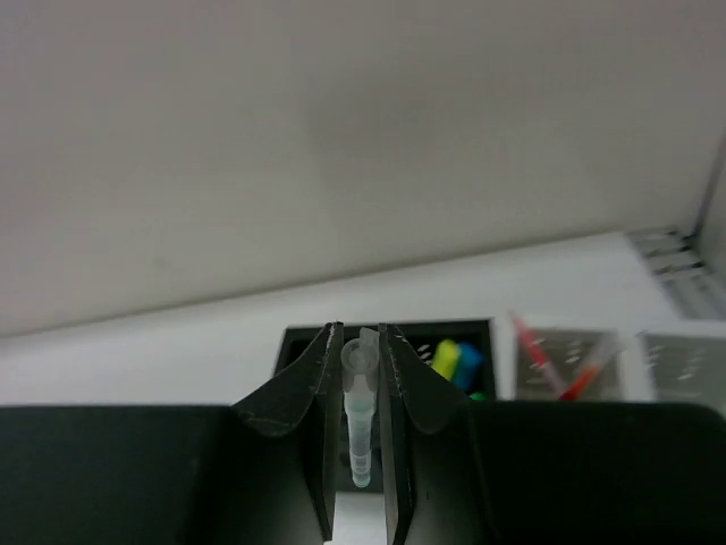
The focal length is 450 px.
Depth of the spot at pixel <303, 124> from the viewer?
The camera is 48 centimeters from the spot at pixel <303, 124>.
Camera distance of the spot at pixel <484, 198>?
Its depth is about 55 centimeters.
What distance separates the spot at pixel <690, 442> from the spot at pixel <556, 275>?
I get 56 centimeters.
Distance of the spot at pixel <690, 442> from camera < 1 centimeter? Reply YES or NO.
NO
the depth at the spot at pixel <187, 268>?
Close to 62 centimeters.
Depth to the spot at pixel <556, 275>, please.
55 centimeters or so.
